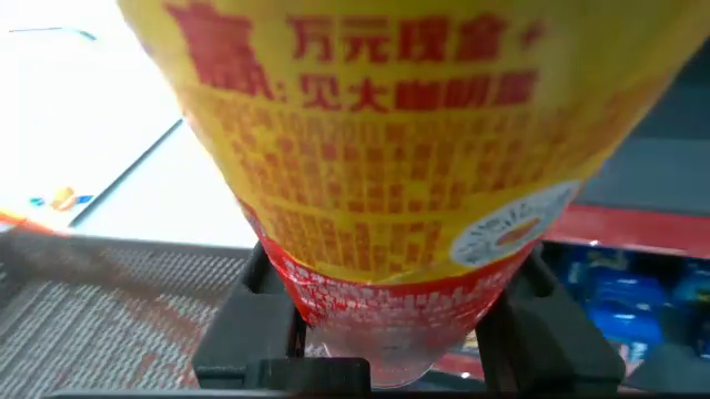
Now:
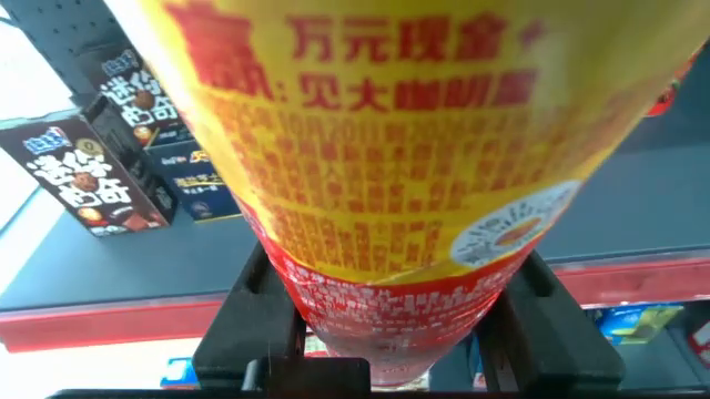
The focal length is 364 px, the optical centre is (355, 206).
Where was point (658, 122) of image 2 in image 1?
out of view
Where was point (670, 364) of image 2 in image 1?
out of view
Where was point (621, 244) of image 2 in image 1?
out of view
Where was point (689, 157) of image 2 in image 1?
out of view
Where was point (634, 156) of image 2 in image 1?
out of view
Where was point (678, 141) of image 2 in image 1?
out of view
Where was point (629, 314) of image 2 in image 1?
out of view
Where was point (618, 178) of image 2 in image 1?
out of view
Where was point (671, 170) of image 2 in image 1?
out of view
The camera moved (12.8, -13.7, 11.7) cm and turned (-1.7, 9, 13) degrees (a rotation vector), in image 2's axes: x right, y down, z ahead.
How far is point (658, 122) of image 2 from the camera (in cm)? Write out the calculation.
In image 1: out of view, so can't triangulate
Depth ~ 42.4 cm
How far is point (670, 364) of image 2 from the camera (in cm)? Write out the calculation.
In image 1: out of view, so can't triangulate
Depth ~ 59.9 cm
